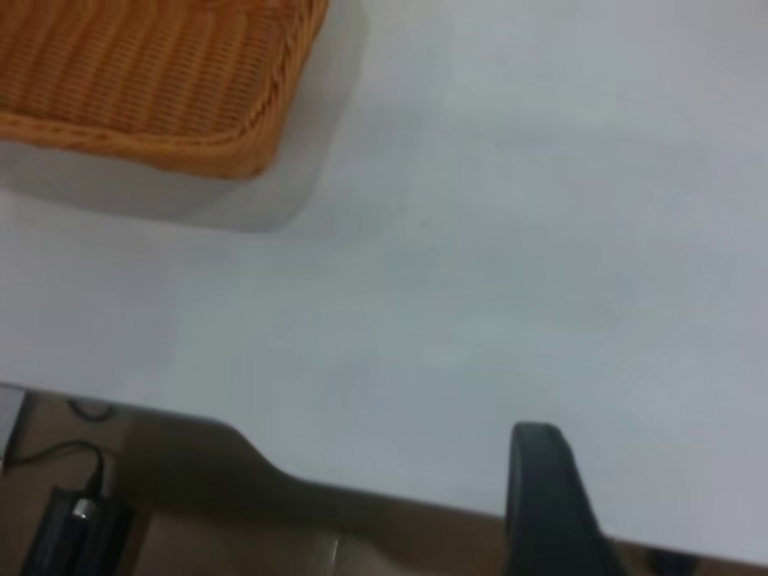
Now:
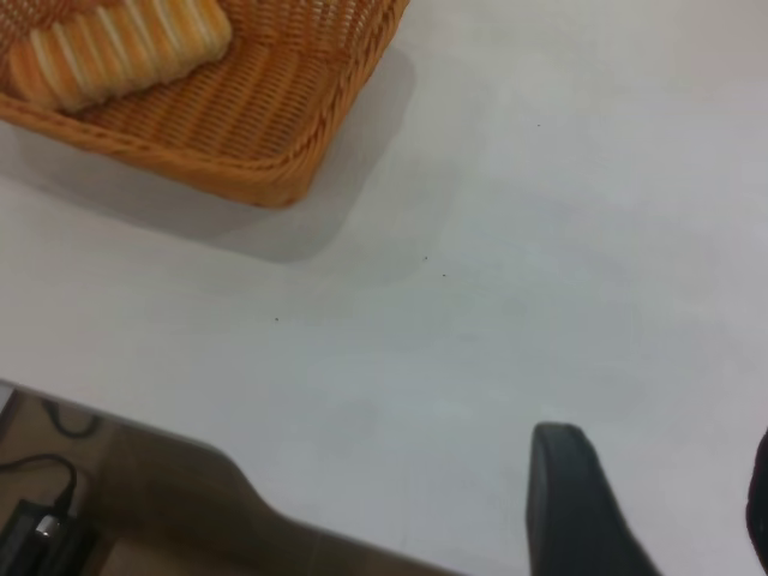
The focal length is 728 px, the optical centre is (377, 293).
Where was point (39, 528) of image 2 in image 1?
[76, 512]
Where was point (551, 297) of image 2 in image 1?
[530, 228]
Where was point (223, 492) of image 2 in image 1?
[248, 454]
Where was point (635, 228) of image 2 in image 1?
[607, 147]
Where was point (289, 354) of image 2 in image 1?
[279, 321]
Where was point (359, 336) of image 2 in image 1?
[345, 294]
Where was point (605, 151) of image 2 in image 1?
[569, 72]
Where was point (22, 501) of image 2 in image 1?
[54, 488]
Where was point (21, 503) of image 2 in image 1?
[54, 490]
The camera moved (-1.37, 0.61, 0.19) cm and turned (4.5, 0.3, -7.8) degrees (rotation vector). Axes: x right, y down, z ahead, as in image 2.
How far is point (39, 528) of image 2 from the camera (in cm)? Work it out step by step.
Same point in image 1: (76, 512)
Lens distortion: small
With the camera's turn undone = (76, 512) rotated by (-4.5, -0.3, 7.8) degrees = (32, 531)
Disparity in x = 32 - 39 = -7 px, too small to triangulate
Depth: about 114.2 cm
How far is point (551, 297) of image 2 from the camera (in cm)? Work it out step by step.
Same point in image 1: (530, 228)
Lens distortion: small
With the camera's turn undone = (530, 228) rotated by (-4.5, -0.3, 7.8) degrees = (529, 306)
Disparity in x = 529 - 551 = -22 px
Pixels from centre = 529 - 377 = 152 px
Depth = (focal length * move right - pixels from centre * move ahead) / disparity = (728 * (-1.37) - 152 * 0.19) / (-22) = (-997.36 - 28.88) / (-22) = -1026.24 / (-22) = 46.6 cm
